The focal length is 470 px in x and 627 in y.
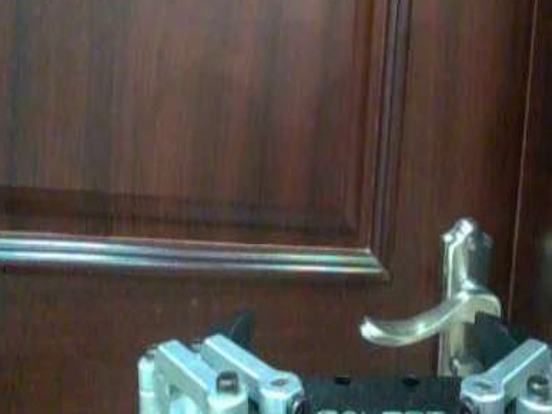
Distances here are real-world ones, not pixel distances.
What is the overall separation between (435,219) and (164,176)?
0.754ft

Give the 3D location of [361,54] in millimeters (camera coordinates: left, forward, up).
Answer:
(-73, 376, 96)

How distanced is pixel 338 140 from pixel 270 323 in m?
0.129

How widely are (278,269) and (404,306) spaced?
11.4cm

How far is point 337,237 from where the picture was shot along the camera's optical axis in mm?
395

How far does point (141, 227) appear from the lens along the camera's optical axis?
38.7 centimetres

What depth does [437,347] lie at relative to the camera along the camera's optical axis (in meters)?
0.401

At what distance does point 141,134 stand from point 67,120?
0.054 metres

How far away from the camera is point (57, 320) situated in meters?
0.387

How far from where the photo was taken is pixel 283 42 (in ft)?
1.222

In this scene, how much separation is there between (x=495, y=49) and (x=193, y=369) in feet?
1.133

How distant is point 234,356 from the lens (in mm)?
148

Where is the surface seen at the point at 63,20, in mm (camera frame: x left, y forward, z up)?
(157, 364, 106)

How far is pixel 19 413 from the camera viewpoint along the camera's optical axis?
39.5 cm

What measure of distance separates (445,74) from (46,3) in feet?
1.041

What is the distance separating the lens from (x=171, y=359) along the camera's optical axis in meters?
0.154

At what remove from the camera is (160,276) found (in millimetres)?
386

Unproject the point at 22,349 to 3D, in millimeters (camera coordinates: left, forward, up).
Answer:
(191, 388, -80)
